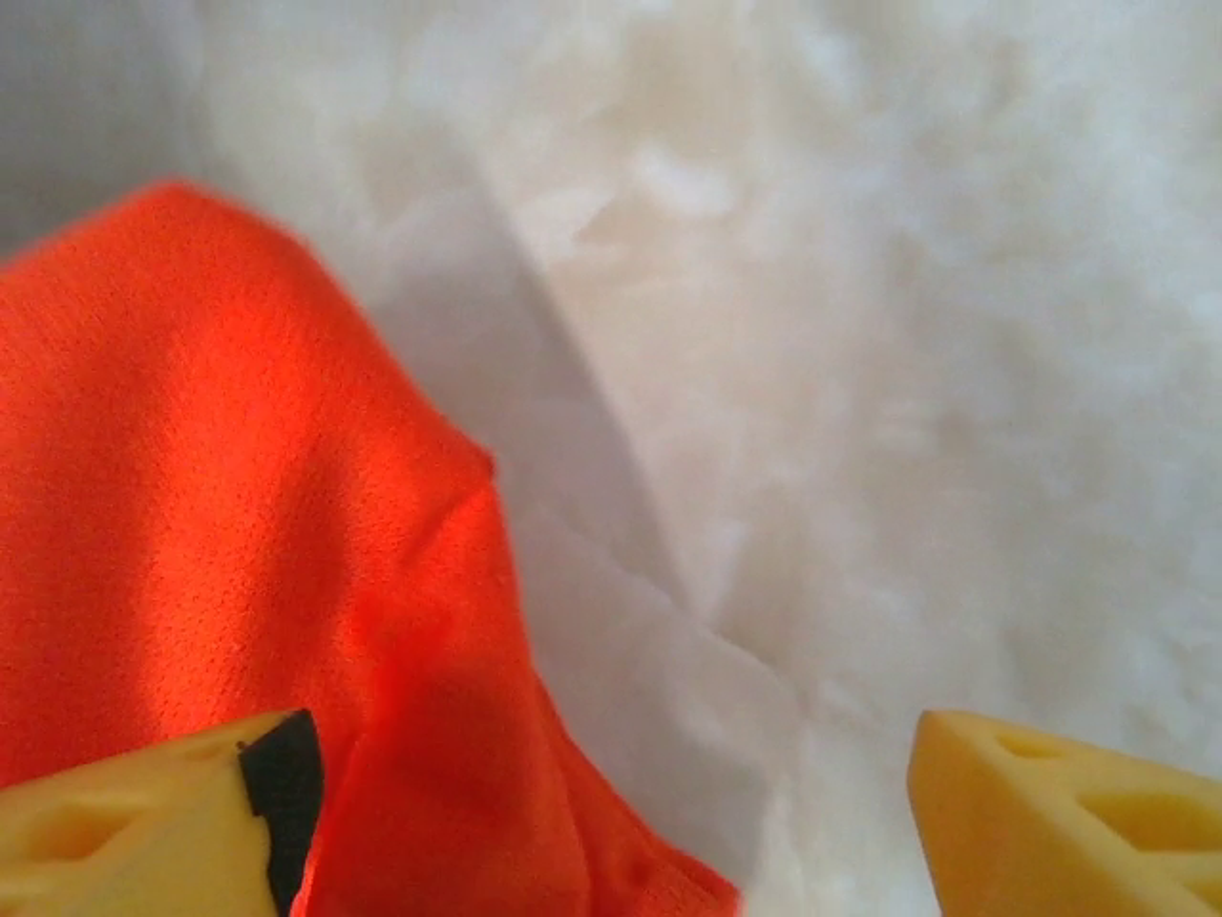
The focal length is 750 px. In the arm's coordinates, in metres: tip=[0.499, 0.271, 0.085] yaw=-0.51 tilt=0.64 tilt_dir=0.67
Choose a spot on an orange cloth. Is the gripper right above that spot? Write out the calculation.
Orange cloth: at (249, 526)
Where the gripper would land: (524, 674)
Error right in the picture ≈ -0.051 m
Error up in the picture ≈ 0.029 m
Picture right, in the arm's axes = (cos(yaw), sin(yaw)) = (cos(-0.51), sin(-0.51)) = (0.873, -0.488)
Picture up, in the arm's axes = (-sin(yaw), cos(yaw)) = (0.488, 0.873)
Move = error right × picture right + error up × picture up = -0.051 × (0.873, -0.488) + 0.029 × (0.488, 0.873) = (-0.030, 0.050) m
Target = tip + move = (0.499, 0.271) + (-0.030, 0.050) = (0.469, 0.321) m
Distance to move = √((-0.030)² + 0.050²) = 0.058 m
Lined up (within 0.02 m)? 0.058 ≥ 0.02, so no
